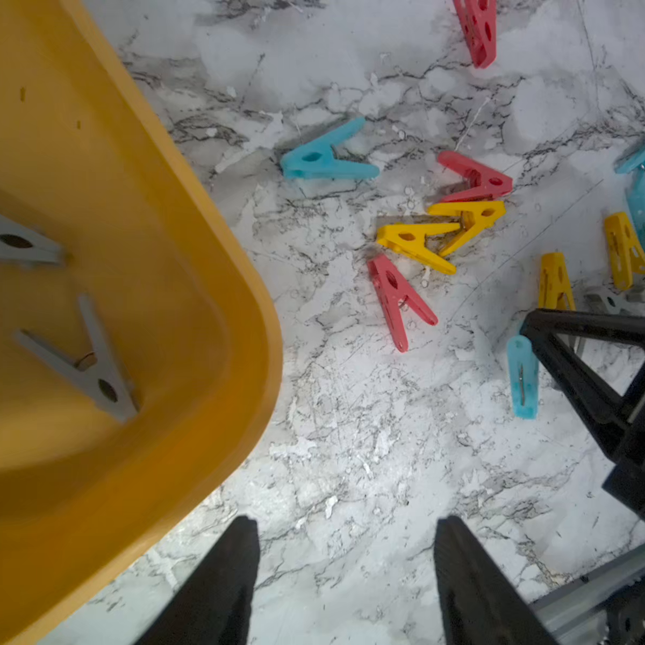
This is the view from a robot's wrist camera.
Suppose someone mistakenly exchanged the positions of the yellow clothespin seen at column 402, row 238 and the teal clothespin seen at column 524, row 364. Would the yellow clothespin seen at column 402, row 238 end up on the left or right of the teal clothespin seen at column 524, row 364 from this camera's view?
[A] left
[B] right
[B]
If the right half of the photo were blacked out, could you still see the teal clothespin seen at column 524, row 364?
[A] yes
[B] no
[B]
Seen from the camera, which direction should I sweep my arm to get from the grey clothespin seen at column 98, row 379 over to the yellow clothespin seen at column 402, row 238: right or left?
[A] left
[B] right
[B]
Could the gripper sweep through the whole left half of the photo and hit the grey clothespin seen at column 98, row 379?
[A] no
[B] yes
[B]
